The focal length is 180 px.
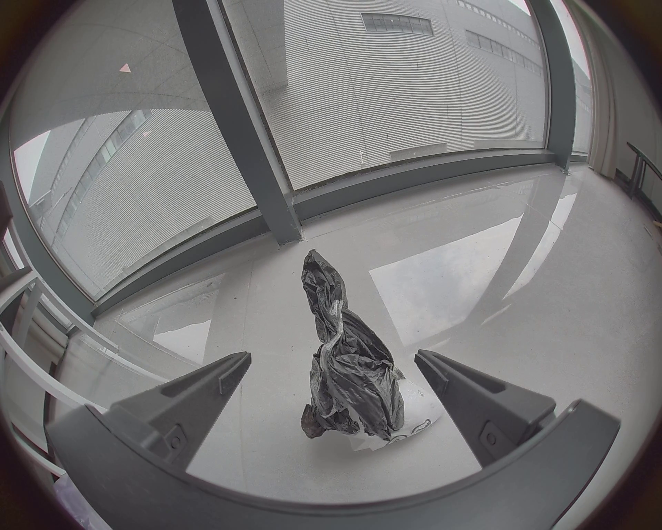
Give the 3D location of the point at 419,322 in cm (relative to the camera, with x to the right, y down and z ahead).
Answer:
(12.7, 8.0, 23.1)

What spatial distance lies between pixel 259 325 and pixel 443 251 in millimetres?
364

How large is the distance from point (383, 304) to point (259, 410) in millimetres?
239

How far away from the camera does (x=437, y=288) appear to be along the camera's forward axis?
10.15 inches

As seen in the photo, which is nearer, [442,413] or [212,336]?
[442,413]

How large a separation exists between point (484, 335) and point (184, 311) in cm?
61.0

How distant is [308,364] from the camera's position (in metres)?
0.232

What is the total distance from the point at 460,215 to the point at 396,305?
0.293 m

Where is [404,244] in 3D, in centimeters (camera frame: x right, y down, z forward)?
(14.8, -4.3, 34.1)

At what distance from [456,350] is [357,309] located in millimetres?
152

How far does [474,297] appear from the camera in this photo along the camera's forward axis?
0.227m

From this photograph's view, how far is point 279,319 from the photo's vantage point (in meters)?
0.297

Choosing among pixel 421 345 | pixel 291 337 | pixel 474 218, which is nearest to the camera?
pixel 421 345

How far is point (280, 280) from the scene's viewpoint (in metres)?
0.362

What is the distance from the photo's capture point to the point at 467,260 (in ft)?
0.899

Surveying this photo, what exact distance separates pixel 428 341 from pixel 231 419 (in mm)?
302

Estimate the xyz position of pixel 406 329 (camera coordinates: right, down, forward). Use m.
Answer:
(0.107, 0.087, 0.230)

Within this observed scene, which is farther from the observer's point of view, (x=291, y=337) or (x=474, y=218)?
(x=474, y=218)

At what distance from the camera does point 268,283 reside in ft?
1.195

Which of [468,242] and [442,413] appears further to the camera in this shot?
[468,242]

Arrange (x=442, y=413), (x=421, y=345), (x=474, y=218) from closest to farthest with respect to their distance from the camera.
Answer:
(x=442, y=413), (x=421, y=345), (x=474, y=218)

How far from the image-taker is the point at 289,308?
1.010ft

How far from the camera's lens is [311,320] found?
283 millimetres
